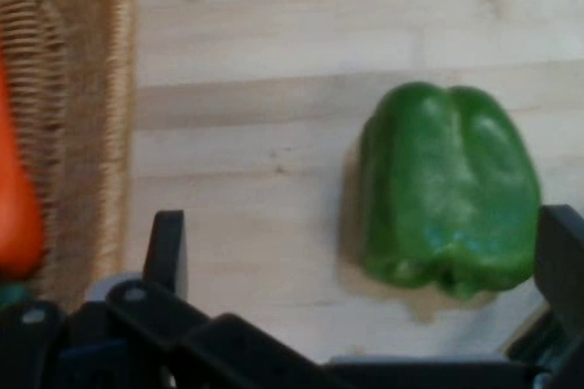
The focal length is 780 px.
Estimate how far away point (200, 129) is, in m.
0.388
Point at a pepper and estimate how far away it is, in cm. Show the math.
Location: (448, 187)
Endpoints: (438, 287), (459, 87)
Apparent span = √((459 - 438)² + (287 - 87)²) = 201 px
Real span ≈ 8.3 cm
Distance from the camera = focal length × real span / apparent span = 780 × 8.3 / 201 = 32.2 cm
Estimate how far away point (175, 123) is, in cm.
39.1
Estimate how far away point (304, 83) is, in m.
0.393
